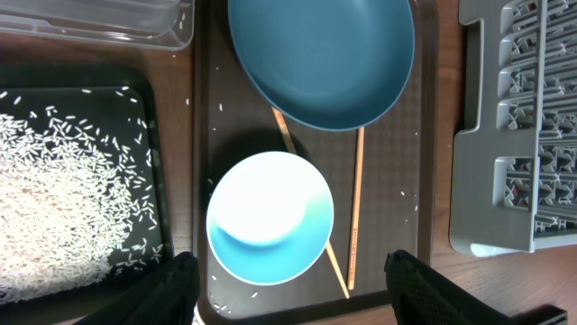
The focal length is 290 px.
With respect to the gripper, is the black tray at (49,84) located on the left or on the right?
left
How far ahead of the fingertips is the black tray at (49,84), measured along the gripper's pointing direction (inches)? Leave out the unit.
6.5
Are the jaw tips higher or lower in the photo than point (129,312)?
higher
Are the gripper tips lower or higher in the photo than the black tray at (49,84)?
lower
